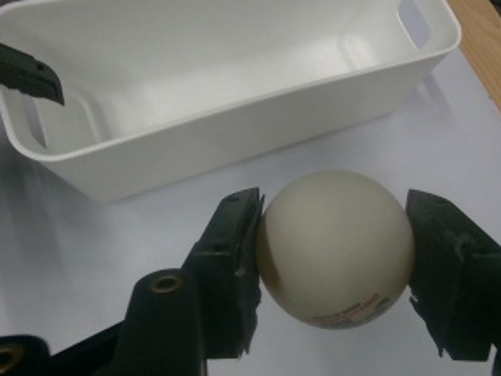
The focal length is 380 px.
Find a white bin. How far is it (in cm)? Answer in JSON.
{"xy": [214, 87], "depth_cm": 31.6}
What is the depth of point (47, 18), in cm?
21.7
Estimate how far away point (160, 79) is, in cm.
30.3
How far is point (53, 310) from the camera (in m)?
0.246
